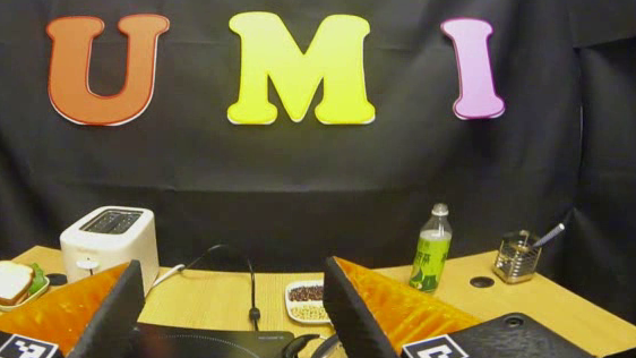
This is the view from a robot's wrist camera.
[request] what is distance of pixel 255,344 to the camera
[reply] 454mm.
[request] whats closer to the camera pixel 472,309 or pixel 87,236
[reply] Pixel 87,236.
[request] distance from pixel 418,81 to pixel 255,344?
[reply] 717mm.
